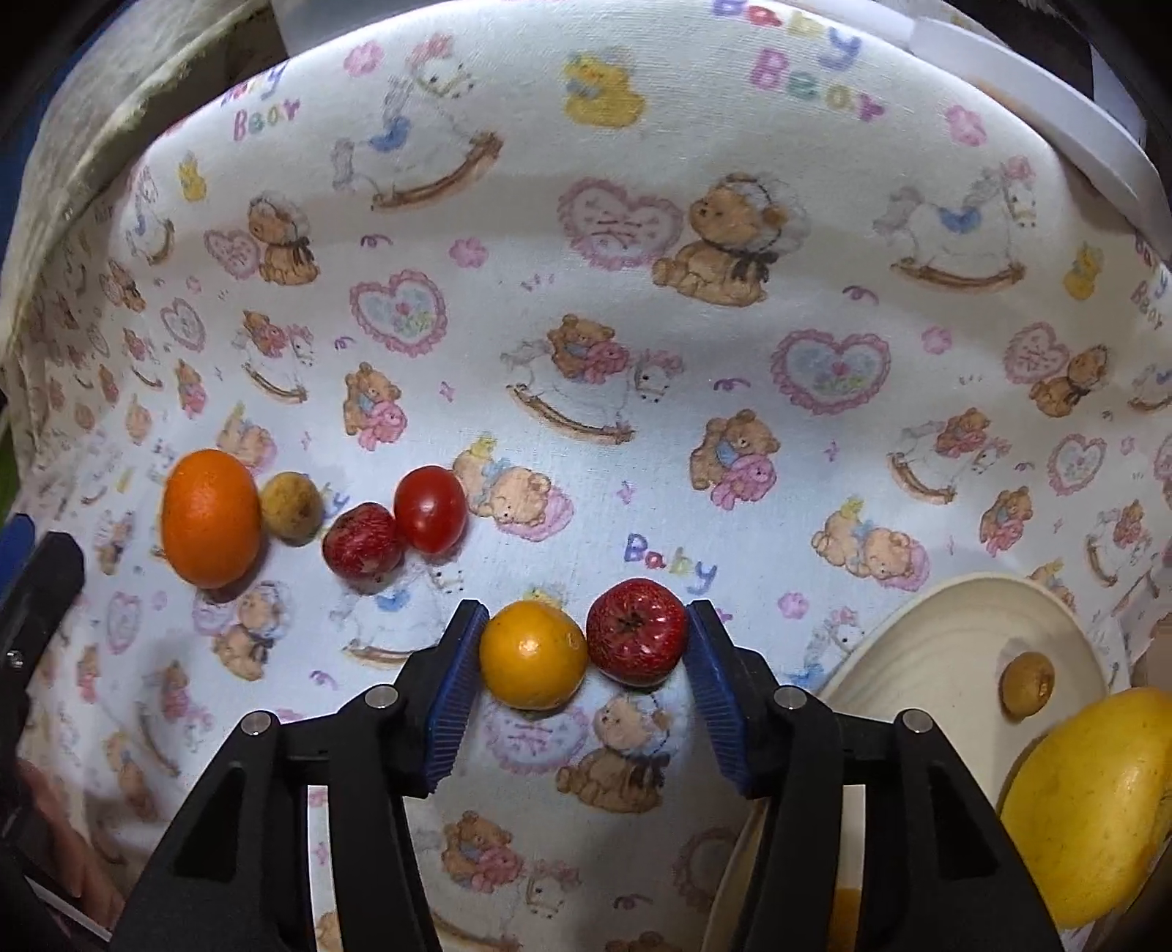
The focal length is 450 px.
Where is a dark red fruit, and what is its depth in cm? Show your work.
Location: (636, 626)
Opposite edges: (613, 677), (659, 584)
Apparent size = √((659 − 613)² + (677 − 584)²) = 104 px
Actual size ≈ 2.7 cm
Distance = focal length × actual size / apparent size = 450 × 2.7 / 104 = 11.7 cm
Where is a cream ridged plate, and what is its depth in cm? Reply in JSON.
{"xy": [937, 656], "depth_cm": 10.9}
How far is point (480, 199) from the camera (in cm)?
8.9
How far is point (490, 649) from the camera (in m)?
0.10
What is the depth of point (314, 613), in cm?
12.8
